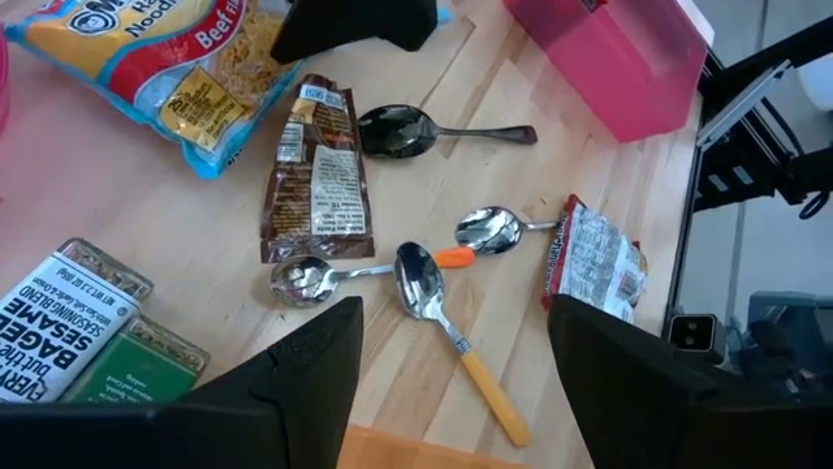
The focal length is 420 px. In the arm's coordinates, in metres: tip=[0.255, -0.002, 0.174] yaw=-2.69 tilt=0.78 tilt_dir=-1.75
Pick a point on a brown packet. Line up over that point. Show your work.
Brown packet: pixel (316, 207)
Where the gripper would land: (287, 333)
Gap right in the image ≈ 0.012 m
Gap up in the image ≈ 0.085 m
Image right, in the arm's axes = (cos(yaw), sin(yaw)) = (cos(-2.69), sin(-2.69)) = (-0.900, -0.436)
Image up, in the arm's axes = (-sin(yaw), cos(yaw)) = (0.436, -0.900)
Move = gap right × image right + gap up × image up = 0.012 × (-0.900, -0.436) + 0.085 × (0.436, -0.900) = (0.026, -0.082) m
Target = tip + move = (0.255, -0.002) + (0.026, -0.082) = (0.281, -0.084) m
Length of the move = √(0.026² + (-0.082)²) = 0.086 m
Already lined up (within 0.02 m)? 0.086 ≥ 0.02, so no
